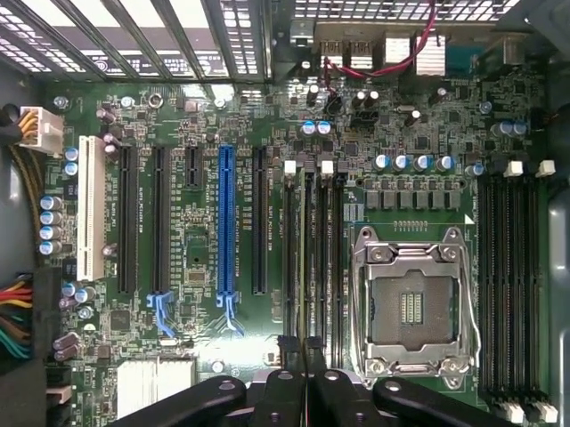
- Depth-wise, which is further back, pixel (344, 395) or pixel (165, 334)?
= pixel (165, 334)
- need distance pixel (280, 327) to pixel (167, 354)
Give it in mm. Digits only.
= 73
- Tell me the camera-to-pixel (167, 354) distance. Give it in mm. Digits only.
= 218
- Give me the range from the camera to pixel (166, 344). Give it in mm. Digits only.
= 218
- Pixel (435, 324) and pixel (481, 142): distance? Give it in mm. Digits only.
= 121
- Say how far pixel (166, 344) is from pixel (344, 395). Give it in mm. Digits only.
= 160
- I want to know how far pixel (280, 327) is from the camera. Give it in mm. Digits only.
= 220
